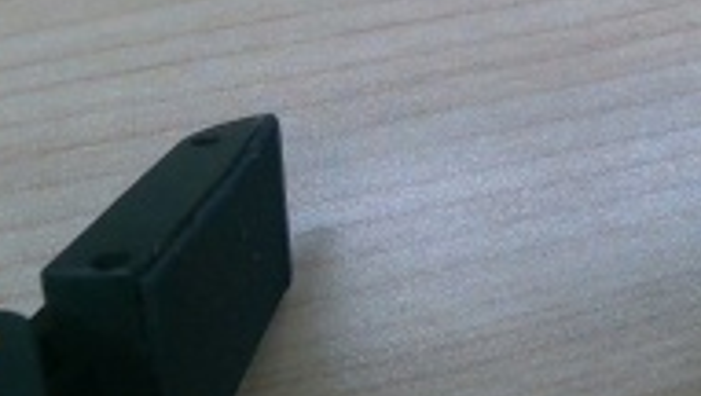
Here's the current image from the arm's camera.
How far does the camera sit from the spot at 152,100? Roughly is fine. 13 cm
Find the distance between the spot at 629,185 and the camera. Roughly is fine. 11 cm
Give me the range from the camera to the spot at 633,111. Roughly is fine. 12 cm
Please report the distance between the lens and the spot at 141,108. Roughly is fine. 13 cm
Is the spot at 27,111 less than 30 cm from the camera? yes
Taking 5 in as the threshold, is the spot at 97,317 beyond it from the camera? no
